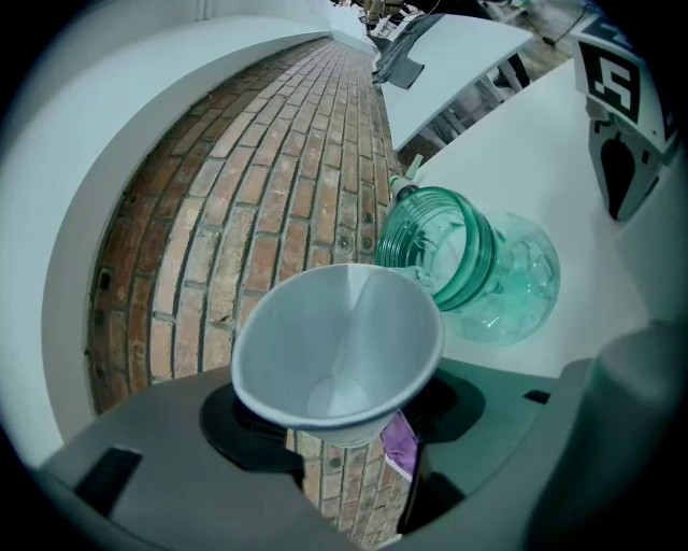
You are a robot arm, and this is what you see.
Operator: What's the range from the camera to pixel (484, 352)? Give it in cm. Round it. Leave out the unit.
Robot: 19
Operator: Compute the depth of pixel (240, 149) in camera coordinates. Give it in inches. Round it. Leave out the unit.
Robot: 12
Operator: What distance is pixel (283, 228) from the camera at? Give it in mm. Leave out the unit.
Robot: 320
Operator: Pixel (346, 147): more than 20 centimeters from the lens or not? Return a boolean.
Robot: true
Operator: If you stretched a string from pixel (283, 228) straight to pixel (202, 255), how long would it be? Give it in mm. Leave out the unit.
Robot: 166
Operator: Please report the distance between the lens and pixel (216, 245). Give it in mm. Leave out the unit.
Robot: 261
